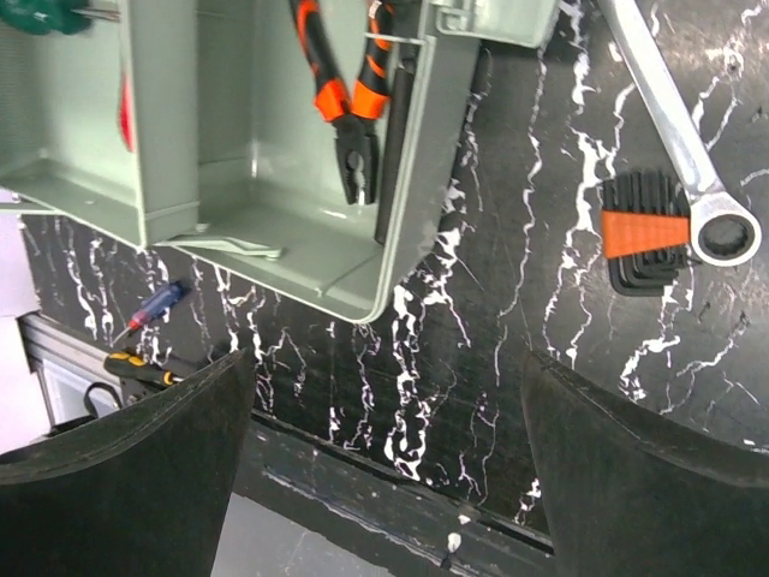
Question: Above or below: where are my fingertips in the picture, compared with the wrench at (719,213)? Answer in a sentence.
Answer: In the picture, the fingertips are below the wrench at (719,213).

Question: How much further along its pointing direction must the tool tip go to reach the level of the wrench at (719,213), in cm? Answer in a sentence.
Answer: Along the tool axis, the wrench at (719,213) sits beyond the tool tip by 14.4 centimetres.

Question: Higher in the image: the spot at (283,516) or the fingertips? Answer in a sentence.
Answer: The fingertips are higher in the image.

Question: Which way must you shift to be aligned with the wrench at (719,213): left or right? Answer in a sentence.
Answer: Aligning the TCP with the wrench at (719,213) requires a shift to the right.

